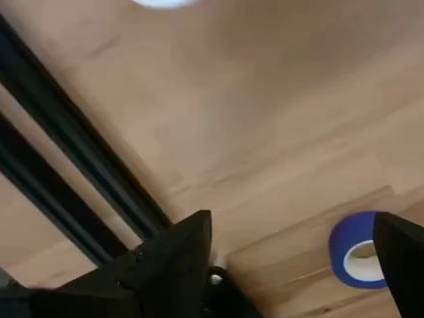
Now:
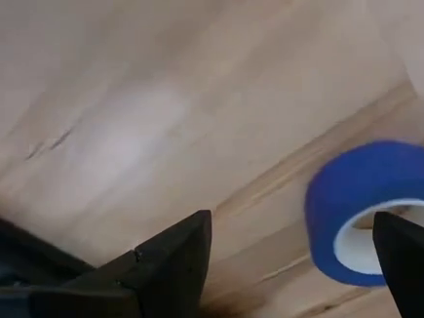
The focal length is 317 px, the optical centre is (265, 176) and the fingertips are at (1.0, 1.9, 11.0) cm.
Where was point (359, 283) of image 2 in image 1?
[362, 286]
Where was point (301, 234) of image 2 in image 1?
[324, 254]
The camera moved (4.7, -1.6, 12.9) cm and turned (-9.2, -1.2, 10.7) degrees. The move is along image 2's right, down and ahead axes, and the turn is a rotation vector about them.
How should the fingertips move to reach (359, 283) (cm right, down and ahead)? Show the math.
Match in image 1: (362, 286)
Lens distortion: small
Corrected for the turn = (362, 286) rotated by (9.2, 1.2, -10.7) degrees = (379, 213)
Parallax in y = 213 - 283 = -70 px
Pixels from centre = 213 - 176 = 37 px
Depth = (focal length × move down - pixels from centre × move ahead) / parallax = (317 × (-1.6) - 37 × 12.9) / (-70) = (-507.2 - 477.3) / (-70) = -984.5 / (-70) = 14.1 cm
Right of the camera = (x - centre x) × depth / focal length = (359 - 265) × 14.1 / 317 = 4.2 cm
Down from the camera = (y - centre y) × depth / focal length = (283 - 176) × 14.1 / 317 = 4.8 cm
Offset = (right, down, depth) - fingertips = (4.2, 4.8, 14.1) - (1.0, 1.9, 11.0) = (3.2, 2.9, 3.1) cm
Between the fingers? no
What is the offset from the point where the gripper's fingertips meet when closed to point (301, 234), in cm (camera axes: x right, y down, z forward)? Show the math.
Match in image 1: (324, 254)
Lens distortion: small
Corrected for the turn = (324, 254) rotated by (9.2, 1.2, -10.7) degrees = (338, 190)
Parallax in y = 190 - 234 = -44 px
Pixels from centre = 190 - 176 = 14 px
Depth = (focal length × move down - pixels from centre × move ahead) / parallax = (317 × (-1.6) - 14 × 12.9) / (-44) = (-507.2 - 180.6) / (-44) = -687.8 / (-44) = 15.6 cm
Right of the camera = (x - centre x) × depth / focal length = (301 - 265) × 15.6 / 317 = 1.8 cm
Down from the camera = (y - centre y) × depth / focal length = (234 - 176) × 15.6 / 317 = 2.9 cm
Offset = (right, down, depth) - fingertips = (1.8, 2.9, 15.6) - (1.0, 1.9, 11.0) = (0.8, 1.0, 4.6) cm
Between the fingers? no
